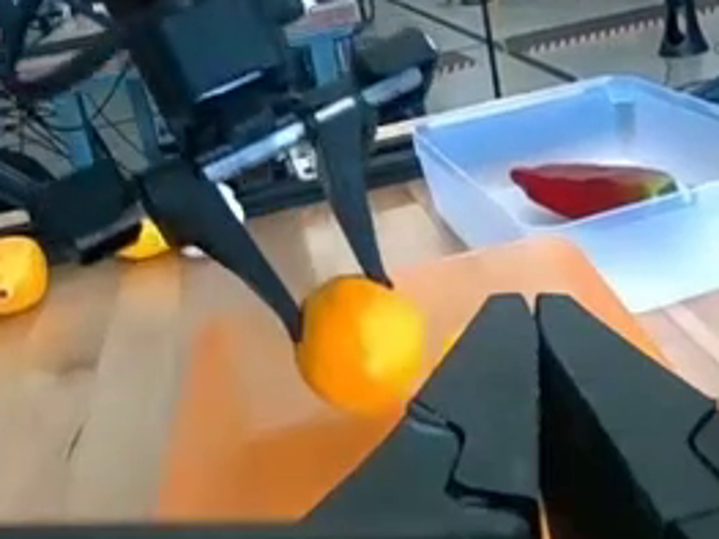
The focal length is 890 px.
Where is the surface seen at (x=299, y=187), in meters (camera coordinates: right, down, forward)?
(-0.050, -0.072, 0.770)

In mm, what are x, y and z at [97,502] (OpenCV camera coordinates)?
(-121, 108, 438)

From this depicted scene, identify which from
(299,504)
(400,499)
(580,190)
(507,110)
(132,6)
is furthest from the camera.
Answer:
(507,110)

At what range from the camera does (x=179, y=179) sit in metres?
0.38

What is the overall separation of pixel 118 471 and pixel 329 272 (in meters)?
0.22

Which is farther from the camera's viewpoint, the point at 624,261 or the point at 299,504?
the point at 624,261

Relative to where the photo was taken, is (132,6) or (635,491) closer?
(635,491)

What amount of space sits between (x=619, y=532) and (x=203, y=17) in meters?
0.31

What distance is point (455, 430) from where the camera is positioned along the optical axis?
71 mm

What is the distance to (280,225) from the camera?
732mm

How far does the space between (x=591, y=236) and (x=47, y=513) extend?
0.30 metres

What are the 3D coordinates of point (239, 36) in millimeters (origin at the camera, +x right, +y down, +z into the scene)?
(-46, -91, 344)

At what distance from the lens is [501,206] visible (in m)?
0.50

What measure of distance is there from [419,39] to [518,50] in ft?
13.03

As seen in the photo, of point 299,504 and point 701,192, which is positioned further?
point 701,192

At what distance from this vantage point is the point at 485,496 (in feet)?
0.20

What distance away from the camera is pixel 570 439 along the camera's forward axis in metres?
0.08

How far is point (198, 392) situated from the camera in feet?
1.28

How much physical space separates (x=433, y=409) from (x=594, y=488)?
0.01m

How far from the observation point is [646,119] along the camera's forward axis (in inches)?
26.81

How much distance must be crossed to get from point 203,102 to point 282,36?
0.04m

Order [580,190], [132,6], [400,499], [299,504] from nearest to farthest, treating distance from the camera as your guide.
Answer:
[400,499] < [132,6] < [299,504] < [580,190]

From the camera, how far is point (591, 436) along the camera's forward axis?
74mm
